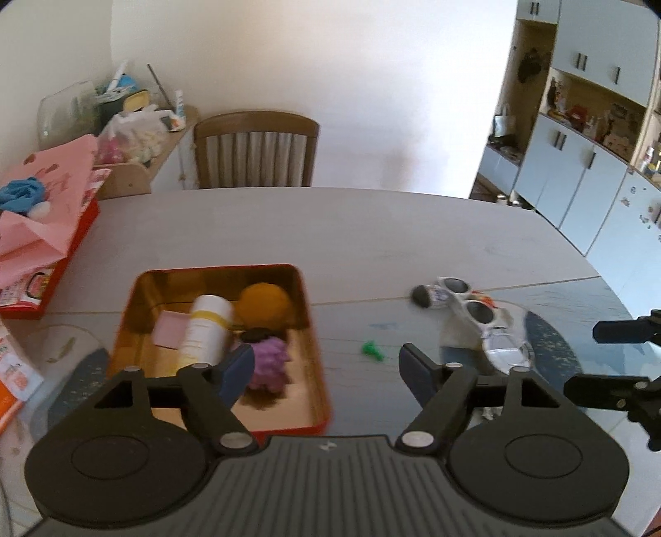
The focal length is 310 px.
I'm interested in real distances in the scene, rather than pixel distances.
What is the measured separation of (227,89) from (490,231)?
97.9cm

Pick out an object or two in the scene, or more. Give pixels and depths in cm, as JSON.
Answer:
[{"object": "white bottle", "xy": [209, 332], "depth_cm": 26.2}, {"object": "red tin box", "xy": [319, 372], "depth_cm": 24.1}, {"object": "orange ball", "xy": [264, 305], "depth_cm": 29.2}, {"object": "purple grape toy", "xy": [269, 364], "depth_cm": 25.1}, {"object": "wooden chair", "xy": [255, 150], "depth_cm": 106.7}]

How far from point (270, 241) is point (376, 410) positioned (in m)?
0.290

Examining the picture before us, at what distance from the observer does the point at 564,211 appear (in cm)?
186.7

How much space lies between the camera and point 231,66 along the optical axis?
34.43 inches

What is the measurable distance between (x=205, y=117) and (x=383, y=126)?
2.306 feet

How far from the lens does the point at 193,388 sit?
8.3 centimetres

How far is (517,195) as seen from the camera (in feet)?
7.881

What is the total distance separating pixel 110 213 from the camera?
47.4cm

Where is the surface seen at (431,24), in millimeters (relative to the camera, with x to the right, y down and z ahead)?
(403, -973, 858)

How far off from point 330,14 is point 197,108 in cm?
59.7

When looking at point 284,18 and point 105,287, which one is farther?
point 284,18

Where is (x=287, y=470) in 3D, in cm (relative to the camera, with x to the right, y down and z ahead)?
(-0.7, 3.6, 4.9)

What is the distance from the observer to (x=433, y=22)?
33.44 inches

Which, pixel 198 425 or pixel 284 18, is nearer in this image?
pixel 198 425

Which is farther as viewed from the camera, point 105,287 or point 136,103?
point 136,103

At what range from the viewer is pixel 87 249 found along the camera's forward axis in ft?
1.301

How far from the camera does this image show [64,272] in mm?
350
